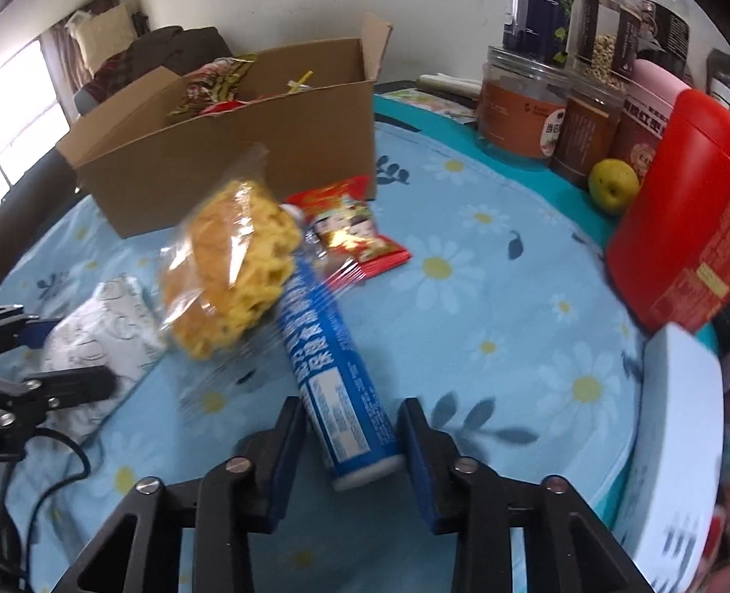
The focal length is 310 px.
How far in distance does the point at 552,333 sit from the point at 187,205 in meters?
0.253

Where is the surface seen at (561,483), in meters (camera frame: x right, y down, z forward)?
(0.055, 0.050, 0.061)

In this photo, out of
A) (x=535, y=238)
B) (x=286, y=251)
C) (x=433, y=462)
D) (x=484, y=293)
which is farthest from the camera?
(x=535, y=238)

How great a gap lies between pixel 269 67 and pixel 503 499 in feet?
1.433

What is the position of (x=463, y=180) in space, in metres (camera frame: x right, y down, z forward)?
(0.078, -0.093, 0.227)

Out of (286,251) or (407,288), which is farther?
(407,288)

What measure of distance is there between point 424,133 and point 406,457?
0.996 feet

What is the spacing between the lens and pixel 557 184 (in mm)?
239

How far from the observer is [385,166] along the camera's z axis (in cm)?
24.0

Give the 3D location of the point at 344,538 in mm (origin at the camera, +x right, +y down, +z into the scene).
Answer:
(-7, 92, 92)

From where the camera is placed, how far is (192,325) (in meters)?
0.115

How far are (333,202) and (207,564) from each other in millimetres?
169

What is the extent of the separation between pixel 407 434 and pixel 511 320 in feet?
0.287

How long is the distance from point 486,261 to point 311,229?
102 mm

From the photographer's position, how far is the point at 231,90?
26.4 centimetres

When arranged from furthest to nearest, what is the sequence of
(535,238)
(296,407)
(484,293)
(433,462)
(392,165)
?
(392,165) > (535,238) > (484,293) > (296,407) > (433,462)

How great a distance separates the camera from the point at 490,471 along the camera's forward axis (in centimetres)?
6.9

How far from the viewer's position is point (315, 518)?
3.83 inches

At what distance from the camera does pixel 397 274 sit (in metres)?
0.168

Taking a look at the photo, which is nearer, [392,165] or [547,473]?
[547,473]

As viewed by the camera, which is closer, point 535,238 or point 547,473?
point 547,473

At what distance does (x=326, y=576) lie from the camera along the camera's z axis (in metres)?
0.081

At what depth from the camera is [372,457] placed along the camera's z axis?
0.302 feet
